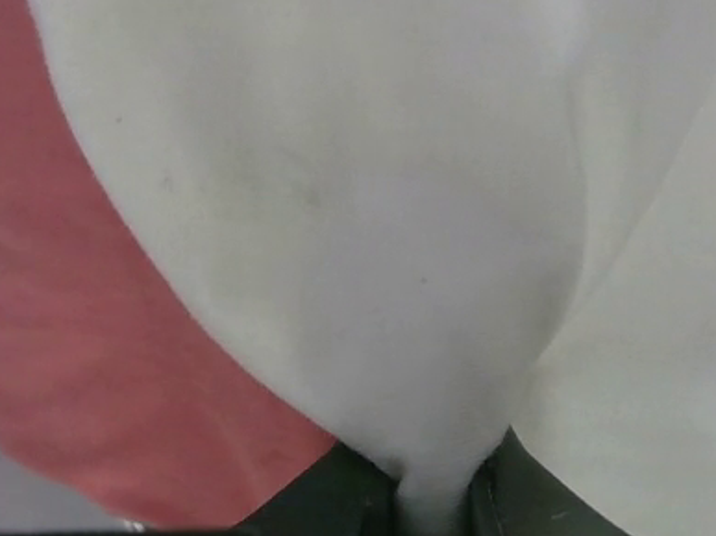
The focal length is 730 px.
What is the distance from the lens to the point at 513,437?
11.0 centimetres

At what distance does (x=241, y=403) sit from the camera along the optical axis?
0.26 m

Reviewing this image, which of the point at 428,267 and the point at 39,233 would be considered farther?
the point at 39,233

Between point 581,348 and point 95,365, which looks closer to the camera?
point 581,348

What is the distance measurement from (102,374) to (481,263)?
21.9 cm

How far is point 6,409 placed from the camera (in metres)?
0.34

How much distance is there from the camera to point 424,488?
0.10 metres

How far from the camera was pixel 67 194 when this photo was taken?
0.931 ft

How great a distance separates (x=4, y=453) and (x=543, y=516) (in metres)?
0.38

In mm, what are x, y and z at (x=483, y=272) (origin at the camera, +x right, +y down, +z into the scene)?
(21, 1, 120)

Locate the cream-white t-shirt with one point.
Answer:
(383, 148)

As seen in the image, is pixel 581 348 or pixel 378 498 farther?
pixel 581 348

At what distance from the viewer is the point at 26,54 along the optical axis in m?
0.28

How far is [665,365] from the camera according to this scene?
0.544ft

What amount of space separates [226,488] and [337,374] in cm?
18.1

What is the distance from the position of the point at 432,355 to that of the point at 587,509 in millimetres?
38

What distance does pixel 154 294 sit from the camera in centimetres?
27.5

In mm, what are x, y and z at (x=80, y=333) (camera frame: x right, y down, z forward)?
(-110, 27, 298)
